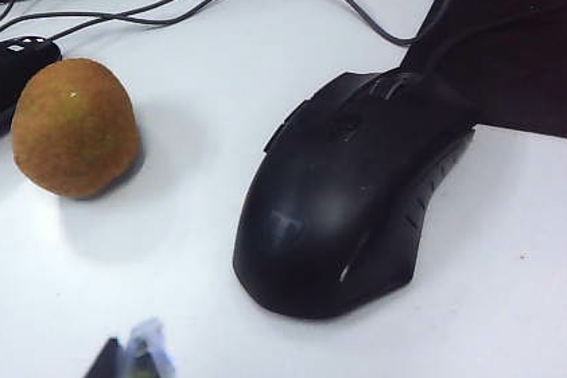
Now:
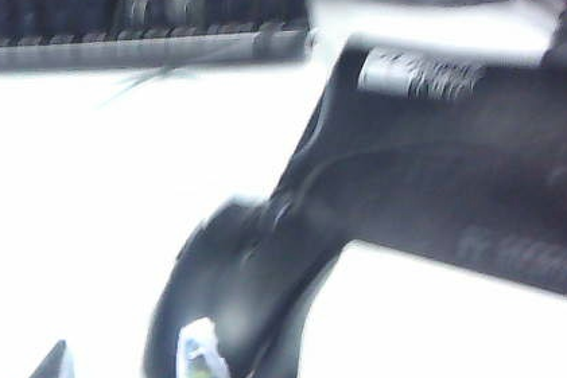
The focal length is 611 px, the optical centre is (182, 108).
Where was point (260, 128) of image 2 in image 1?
[379, 10]
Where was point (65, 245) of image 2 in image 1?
[165, 150]
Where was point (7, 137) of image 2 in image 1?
[108, 49]
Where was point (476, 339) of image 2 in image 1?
out of view
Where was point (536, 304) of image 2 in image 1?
out of view
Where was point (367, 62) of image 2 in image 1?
out of view
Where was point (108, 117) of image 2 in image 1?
[208, 18]
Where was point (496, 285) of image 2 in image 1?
out of view
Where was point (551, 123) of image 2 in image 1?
out of view
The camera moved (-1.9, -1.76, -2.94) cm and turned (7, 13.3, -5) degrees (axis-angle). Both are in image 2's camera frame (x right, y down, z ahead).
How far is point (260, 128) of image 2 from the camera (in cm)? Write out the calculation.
Match in image 1: (379, 10)
Lens distortion: small
Corrected for the turn = (379, 10) rotated by (-7, -13.3, 5) degrees = (234, 99)
Parallax in y = 99 − 128 = -29 px
Pixels from centre = 99 − 108 = -9 px
Depth = (focal length × move down − pixels from centre × move ahead) / parallax = (611 × (-1.76) − (-9) × (-2.94)) / (-29) = (-1075.36 − 26.46) / (-29) = -1101.82 / (-29) = 38.0 cm
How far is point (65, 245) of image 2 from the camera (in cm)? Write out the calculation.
Match in image 1: (165, 150)
Lens distortion: small
Corrected for the turn = (165, 150) rotated by (-7, -13.3, 5) degrees = (11, 221)
Parallax in x = 11 − 65 = -54 px
Pixels from centre = 11 − 182 = -171 px
Depth = (focal length × move right − pixels from centre × move ahead) / parallax = (611 × (-1.9) − (-171) × (-2.94)) / (-54) = (-1160.9 − 502.74) / (-54) = -1663.64 / (-54) = 30.8 cm
